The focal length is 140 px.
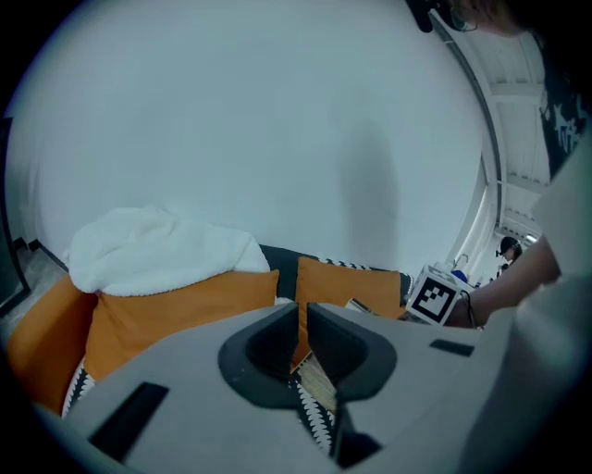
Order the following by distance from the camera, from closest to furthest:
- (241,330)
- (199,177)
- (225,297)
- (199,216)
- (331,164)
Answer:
(241,330) → (225,297) → (199,177) → (199,216) → (331,164)

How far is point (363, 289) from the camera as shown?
0.470m

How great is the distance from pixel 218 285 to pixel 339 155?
0.528 metres

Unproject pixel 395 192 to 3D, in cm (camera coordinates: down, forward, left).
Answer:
(-20.1, 54.2, -44.1)

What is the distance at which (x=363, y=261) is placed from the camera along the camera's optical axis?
63.6 centimetres

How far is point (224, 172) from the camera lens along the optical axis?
1.207 feet

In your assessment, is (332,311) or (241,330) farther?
(332,311)

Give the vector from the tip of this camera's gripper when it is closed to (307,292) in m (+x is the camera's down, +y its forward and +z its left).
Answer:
(0.117, 0.299, -0.022)

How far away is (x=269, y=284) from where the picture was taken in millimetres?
367

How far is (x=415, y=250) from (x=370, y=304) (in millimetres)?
591

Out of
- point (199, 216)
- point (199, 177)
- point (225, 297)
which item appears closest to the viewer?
point (225, 297)

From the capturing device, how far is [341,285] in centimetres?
44.2

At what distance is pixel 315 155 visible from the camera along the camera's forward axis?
415mm

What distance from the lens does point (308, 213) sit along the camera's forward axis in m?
0.481

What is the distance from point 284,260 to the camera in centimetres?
46.3

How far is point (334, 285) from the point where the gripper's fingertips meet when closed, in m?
0.357

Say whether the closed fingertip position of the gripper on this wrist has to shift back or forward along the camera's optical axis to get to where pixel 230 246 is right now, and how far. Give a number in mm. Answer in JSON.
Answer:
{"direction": "forward", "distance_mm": 256}

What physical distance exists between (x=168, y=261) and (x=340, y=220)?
0.546 metres

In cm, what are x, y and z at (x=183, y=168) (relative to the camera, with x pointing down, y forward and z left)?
(-20.7, 32.8, 34.5)

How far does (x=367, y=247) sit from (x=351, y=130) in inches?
19.48

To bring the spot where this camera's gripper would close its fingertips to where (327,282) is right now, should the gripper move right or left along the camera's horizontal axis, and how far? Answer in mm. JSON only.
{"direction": "right", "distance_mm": 88}

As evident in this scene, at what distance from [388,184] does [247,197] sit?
56.3 cm

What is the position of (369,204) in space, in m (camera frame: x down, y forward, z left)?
(-0.133, 0.530, -0.294)

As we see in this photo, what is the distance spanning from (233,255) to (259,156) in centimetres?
29.6

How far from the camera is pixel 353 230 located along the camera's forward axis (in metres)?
0.557

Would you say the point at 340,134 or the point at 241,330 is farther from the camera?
the point at 340,134

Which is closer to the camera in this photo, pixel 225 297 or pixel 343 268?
pixel 225 297
